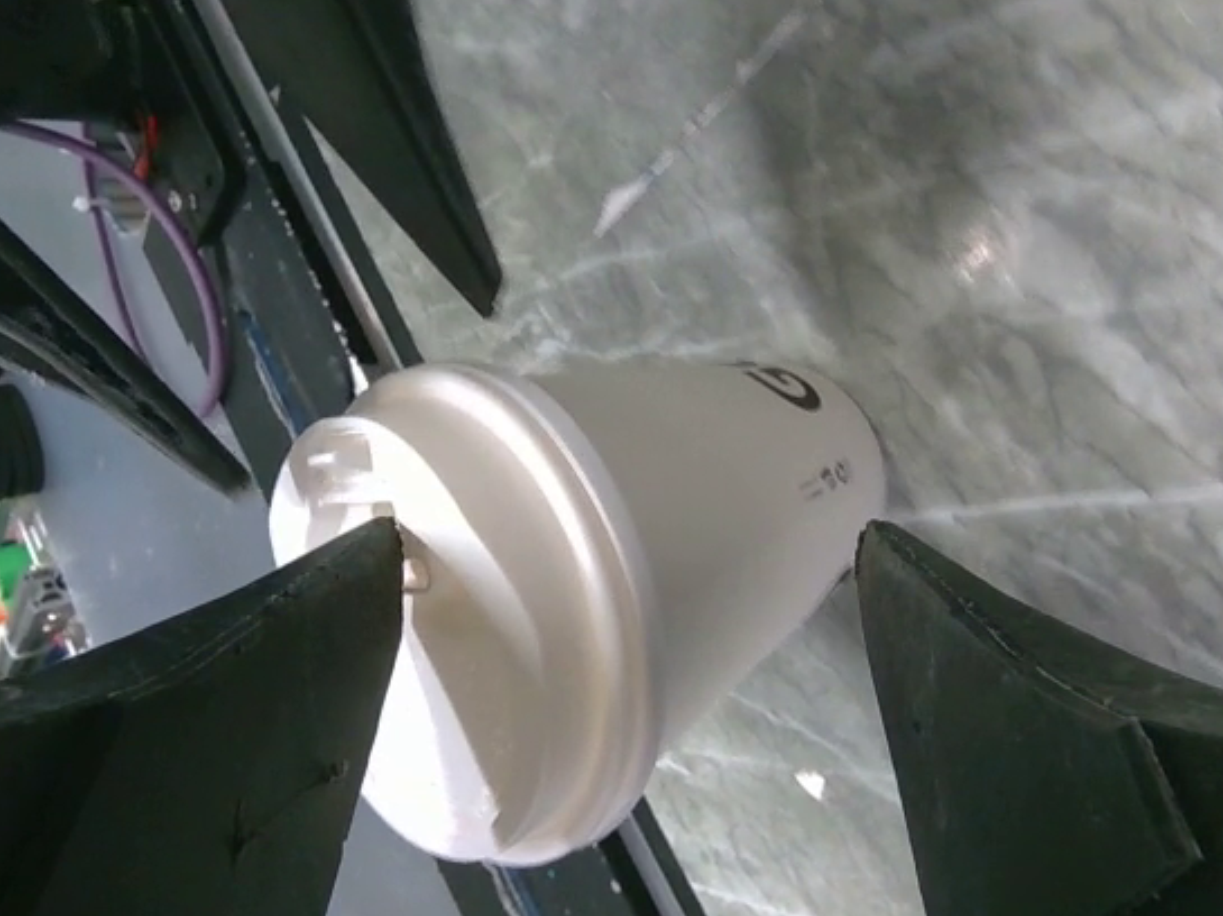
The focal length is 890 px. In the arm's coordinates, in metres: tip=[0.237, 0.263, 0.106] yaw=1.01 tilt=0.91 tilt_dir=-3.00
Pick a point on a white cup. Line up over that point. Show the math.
White cup: at (624, 530)
Going straight down, the gripper lands at: (631, 540)
Gap right in the image ≈ 0.010 m
Gap up in the image ≈ 0.008 m
Image right, in the arm's axes = (cos(yaw), sin(yaw)) = (cos(1.01), sin(1.01)) = (0.532, 0.847)
Image up, in the arm's axes = (-sin(yaw), cos(yaw)) = (-0.847, 0.532)
Move = gap right × image right + gap up × image up = 0.010 × (0.532, 0.847) + 0.008 × (-0.847, 0.532) = (-0.001, 0.013) m
Goal = tip + move = (0.237, 0.263) + (-0.001, 0.013) = (0.236, 0.276) m
Distance to move = √((-0.001)² + 0.013²) = 0.013 m
Already lined up (within 0.02 m)? 0.013 < 0.02, so yes
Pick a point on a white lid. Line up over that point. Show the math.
White lid: at (515, 750)
Going straight down, the gripper lands at: (631, 540)
Gap right in the image ≈ 0.004 m
Gap up in the image ≈ -0.023 m
Image right, in the arm's axes = (cos(yaw), sin(yaw)) = (cos(1.01), sin(1.01)) = (0.532, 0.847)
Image up, in the arm's axes = (-sin(yaw), cos(yaw)) = (-0.847, 0.532)
Move = gap right × image right + gap up × image up = 0.004 × (0.532, 0.847) + (-0.023) × (-0.847, 0.532) = (0.022, -0.009) m
Goal = tip + move = (0.237, 0.263) + (0.022, -0.009) = (0.259, 0.254) m
Distance to move = √(0.022² + (-0.009)²) = 0.024 m
Already lined up (within 0.02 m)? 0.024 ≥ 0.02, so no
